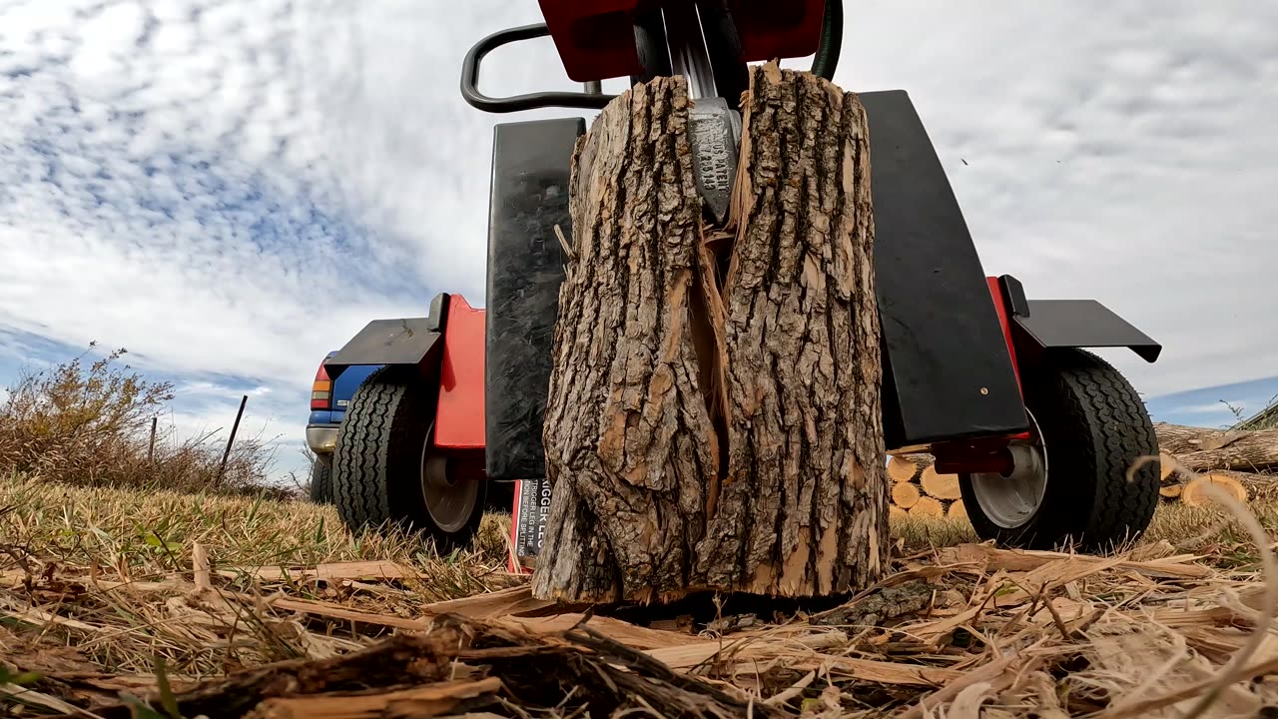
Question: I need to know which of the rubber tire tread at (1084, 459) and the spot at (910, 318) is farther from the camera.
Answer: rubber tire tread at (1084, 459)

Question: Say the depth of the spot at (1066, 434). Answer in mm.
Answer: 2195

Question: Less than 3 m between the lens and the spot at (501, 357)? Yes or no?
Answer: Yes.

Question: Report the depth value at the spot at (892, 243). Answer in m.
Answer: 1.899

